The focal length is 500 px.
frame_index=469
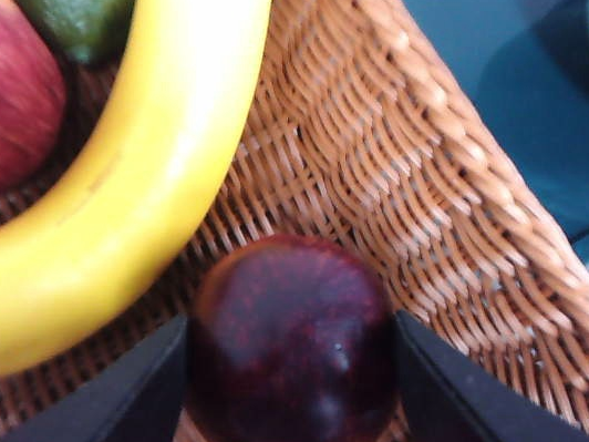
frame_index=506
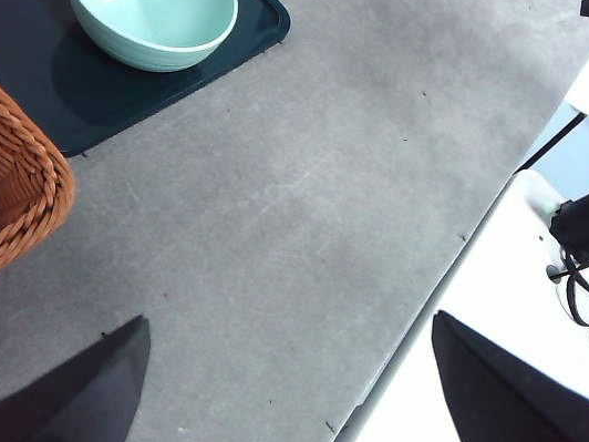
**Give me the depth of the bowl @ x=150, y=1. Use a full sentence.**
In camera coordinates, the bowl @ x=150, y=1 has a depth of 40.8 centimeters.

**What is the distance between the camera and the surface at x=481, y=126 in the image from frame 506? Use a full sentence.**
The distance from the camera to the surface at x=481, y=126 in the image from frame 506 comes out to 54.8 centimeters.

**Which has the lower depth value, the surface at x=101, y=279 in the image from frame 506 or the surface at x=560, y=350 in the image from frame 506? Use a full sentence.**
In the depth comparison of the surface at x=101, y=279 in the image from frame 506 and the surface at x=560, y=350 in the image from frame 506, the closer one is the surface at x=101, y=279 in the image from frame 506.

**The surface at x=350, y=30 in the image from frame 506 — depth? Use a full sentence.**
The camera depth at the surface at x=350, y=30 in the image from frame 506 is 51.5 centimeters.

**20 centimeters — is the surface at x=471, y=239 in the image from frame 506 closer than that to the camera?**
Nope

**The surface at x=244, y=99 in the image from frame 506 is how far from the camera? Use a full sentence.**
The surface at x=244, y=99 in the image from frame 506 lies at roughly 42.1 centimeters from the camera.

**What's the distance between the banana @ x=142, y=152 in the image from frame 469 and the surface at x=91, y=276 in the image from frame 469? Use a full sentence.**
The actual distance between the banana @ x=142, y=152 in the image from frame 469 and the surface at x=91, y=276 in the image from frame 469 is close to 3.7 centimeters.

